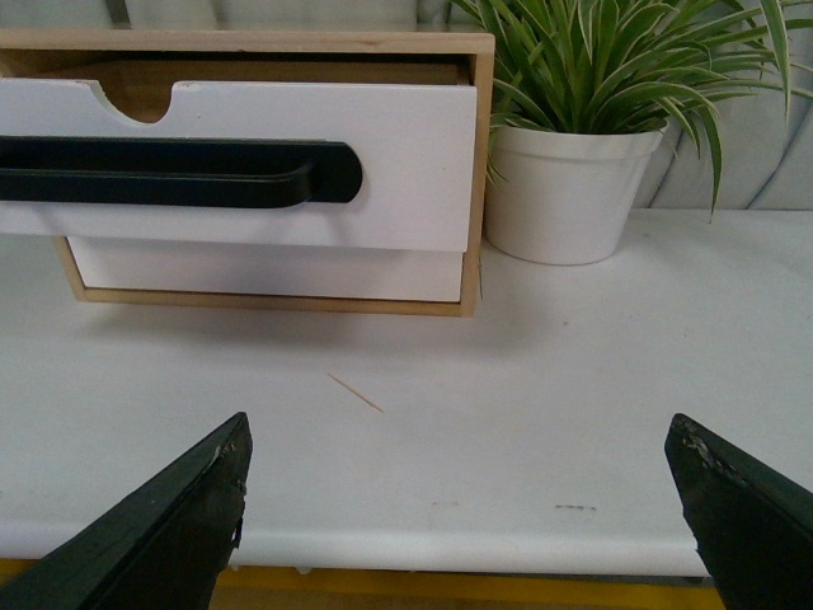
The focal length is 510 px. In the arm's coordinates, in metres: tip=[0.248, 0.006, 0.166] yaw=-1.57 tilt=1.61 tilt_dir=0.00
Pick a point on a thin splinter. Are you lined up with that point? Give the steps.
Thin splinter: pixel (356, 393)
Where the gripper would land, going straight down: below the image
Error right in the image ≈ -0.045 m
Error up in the image ≈ 0.205 m
Image right, in the arm's axes = (cos(yaw), sin(yaw)) = (cos(-1.57), sin(-1.57)) = (0.001, -1.000)
Image up, in the arm's axes = (-sin(yaw), cos(yaw)) = (1.000, 0.001)
Move = error right × image right + error up × image up = -0.045 × (0.001, -1.000) + 0.205 × (1.000, 0.001) = (0.205, 0.045) m
Goal = tip + move = (0.248, 0.006) + (0.205, 0.045) = (0.453, 0.051) m
Distance to move = √(0.205² + 0.045²) = 0.210 m
Lined up (within 0.02 m)? 0.210 ≥ 0.02, so no
